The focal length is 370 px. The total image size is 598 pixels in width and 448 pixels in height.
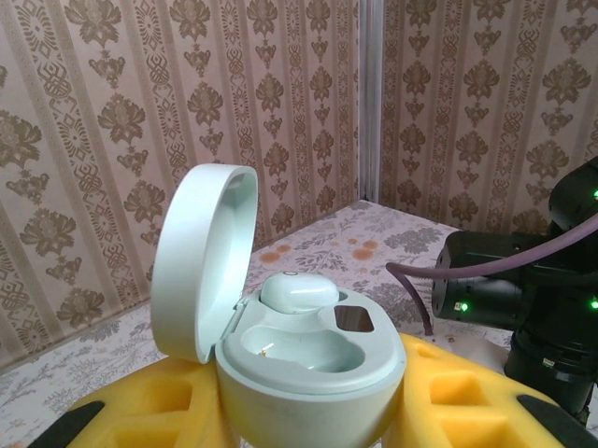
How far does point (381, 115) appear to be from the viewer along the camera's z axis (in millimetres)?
895

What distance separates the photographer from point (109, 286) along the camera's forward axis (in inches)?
23.77

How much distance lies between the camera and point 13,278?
50.8 centimetres

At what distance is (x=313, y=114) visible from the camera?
2.637ft

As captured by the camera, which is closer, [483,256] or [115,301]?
[483,256]

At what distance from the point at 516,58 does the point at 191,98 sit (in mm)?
576

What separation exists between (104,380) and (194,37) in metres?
0.525

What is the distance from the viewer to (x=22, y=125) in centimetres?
46.7

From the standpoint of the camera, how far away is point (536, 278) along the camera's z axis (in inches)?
9.86

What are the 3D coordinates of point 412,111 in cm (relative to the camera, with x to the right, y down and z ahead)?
(25.2, -25.9, 83.0)

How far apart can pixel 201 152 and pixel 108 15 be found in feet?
0.779

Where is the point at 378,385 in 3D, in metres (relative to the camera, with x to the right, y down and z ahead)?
(0.013, 0.028, 0.062)

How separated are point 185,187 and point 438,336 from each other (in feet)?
1.676

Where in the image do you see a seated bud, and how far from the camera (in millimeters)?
(297, 290), 92 millimeters

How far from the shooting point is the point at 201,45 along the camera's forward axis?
59.3cm

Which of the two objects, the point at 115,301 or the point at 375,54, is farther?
the point at 375,54

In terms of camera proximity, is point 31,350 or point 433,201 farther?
point 433,201

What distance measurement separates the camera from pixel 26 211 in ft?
1.628
